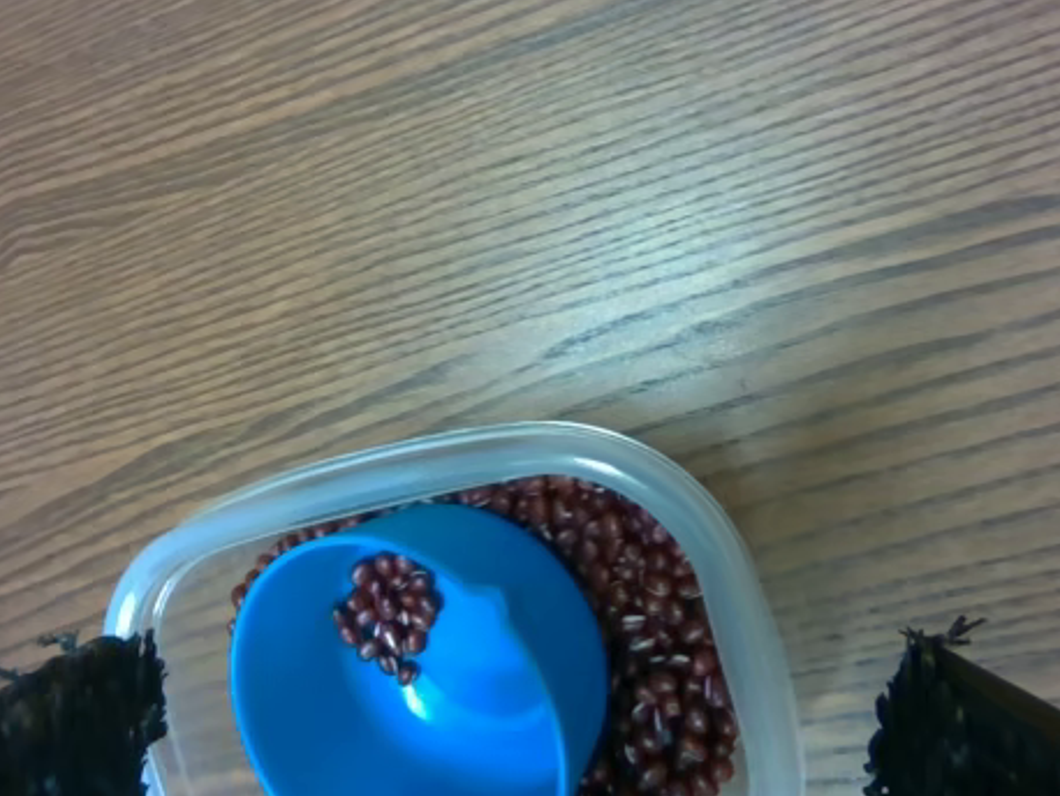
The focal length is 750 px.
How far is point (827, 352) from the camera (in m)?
0.205
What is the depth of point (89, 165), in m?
0.262
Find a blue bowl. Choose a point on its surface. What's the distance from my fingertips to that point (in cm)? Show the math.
Where the fingertips would meet: at (528, 679), depth ≈ 9.5 cm
Blue bowl: at (452, 750), depth ≈ 20.2 cm
Ahead = object depth − fingertip depth = 20.2 − 9.5 = 10.7 cm
Right of the fingertips ≈ -2.1 cm
Down from the fingertips ≈ 5.9 cm
Straight-line distance = √(ahead² + right² + down²) = √(10.7² + (-2.1)² + 5.9²) = 12.4 cm
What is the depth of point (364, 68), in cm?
23.4
